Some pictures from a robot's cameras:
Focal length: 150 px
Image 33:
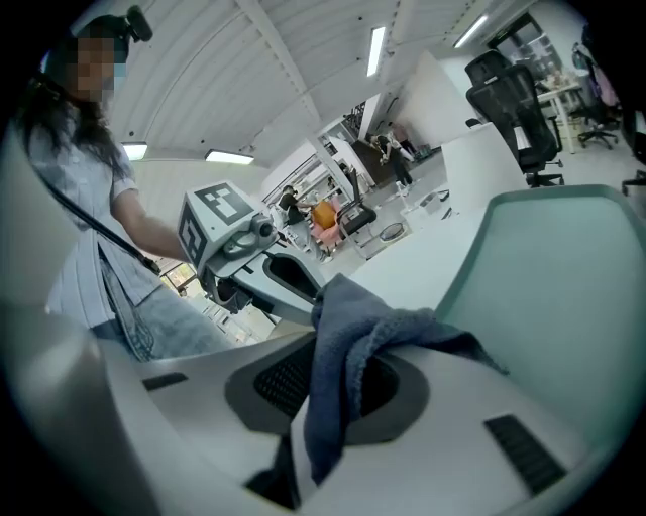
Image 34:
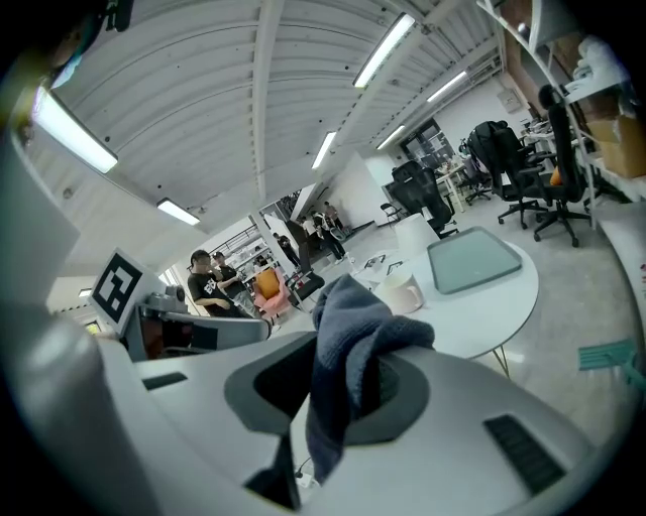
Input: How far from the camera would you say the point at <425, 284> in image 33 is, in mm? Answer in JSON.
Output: {"value_mm": 191}
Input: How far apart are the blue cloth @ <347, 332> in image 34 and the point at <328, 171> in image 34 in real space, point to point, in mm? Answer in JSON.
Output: {"value_mm": 5229}
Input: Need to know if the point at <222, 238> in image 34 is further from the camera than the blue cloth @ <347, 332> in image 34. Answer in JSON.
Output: {"value": true}
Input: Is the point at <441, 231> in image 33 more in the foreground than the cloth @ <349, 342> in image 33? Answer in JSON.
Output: {"value": false}
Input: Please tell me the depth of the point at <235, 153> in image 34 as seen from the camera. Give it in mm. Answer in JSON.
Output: {"value_mm": 1982}
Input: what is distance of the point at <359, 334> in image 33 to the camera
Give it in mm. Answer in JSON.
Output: {"value_mm": 74}
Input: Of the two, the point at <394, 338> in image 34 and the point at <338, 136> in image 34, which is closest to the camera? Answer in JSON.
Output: {"value": "point at <394, 338> in image 34"}
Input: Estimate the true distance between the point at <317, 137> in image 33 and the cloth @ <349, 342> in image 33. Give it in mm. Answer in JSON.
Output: {"value_mm": 4432}
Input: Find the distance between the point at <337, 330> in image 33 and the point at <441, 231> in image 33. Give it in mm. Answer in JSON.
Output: {"value_mm": 294}
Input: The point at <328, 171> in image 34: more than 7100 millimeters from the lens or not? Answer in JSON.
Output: {"value": false}
